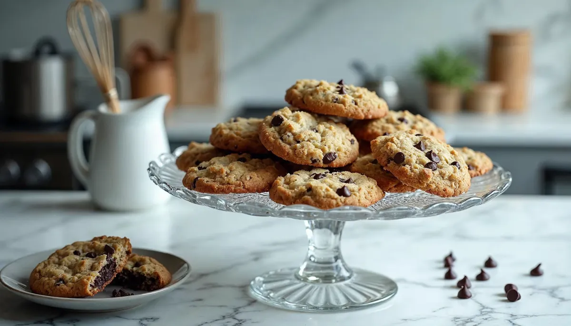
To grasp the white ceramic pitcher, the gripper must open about 12 centimeters.
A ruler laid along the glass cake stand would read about 30 centimeters.
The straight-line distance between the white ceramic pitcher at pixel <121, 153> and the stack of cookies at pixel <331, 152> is 32 centimeters.
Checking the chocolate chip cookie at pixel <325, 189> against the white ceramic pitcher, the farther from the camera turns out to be the white ceramic pitcher.
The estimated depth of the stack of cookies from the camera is 87 centimeters.
